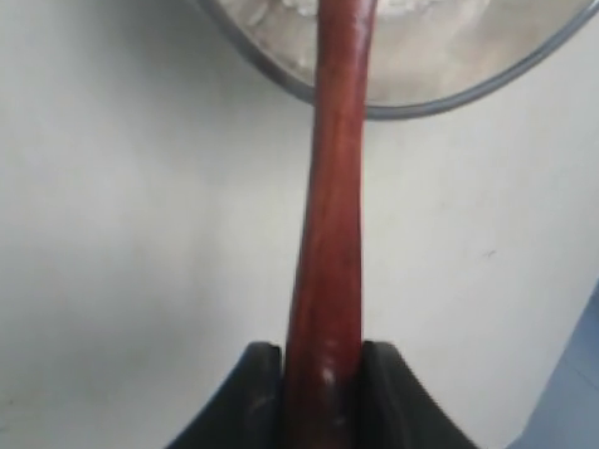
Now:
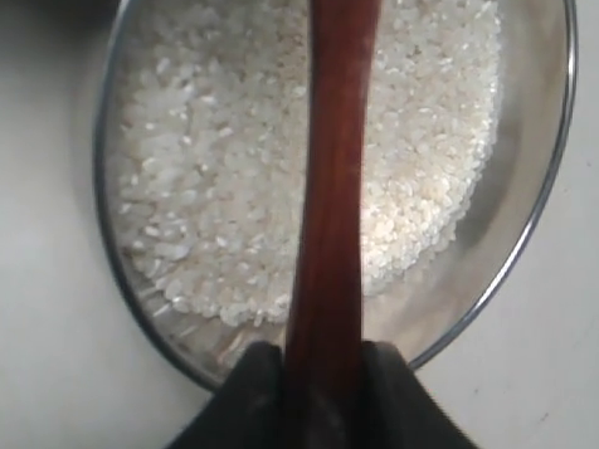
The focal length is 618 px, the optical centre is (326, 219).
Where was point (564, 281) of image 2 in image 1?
[577, 99]
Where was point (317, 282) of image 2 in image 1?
moved
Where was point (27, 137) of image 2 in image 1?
out of view
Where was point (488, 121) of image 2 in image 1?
out of view
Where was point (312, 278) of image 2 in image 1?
moved
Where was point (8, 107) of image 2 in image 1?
out of view
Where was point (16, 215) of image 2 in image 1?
out of view
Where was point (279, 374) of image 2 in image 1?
on the gripper
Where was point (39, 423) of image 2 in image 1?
out of view
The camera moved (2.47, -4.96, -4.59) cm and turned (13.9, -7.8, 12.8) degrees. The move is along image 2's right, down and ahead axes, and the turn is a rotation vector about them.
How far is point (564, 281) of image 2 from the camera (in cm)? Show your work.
In image 1: (577, 99)
Lens distortion: small
Without the rotation = (577, 99) rotated by (-13.9, 7.8, -12.8) degrees = (654, 183)
Shift in y = 183 - 281 = -98 px
Pixels from centre = 183 - 219 = -36 px
Depth = (focal length × move down - pixels from centre × move ahead) / shift = (618 × (-4.96) - (-36) × (-4.59)) / (-98) = (-3065.28 - 165.24) / (-98) = -3230.52 / (-98) = 33.0 cm
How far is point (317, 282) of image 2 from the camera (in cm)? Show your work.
In image 1: it moved, so can't triangulate
Estimated depth ≈ 9.8 cm
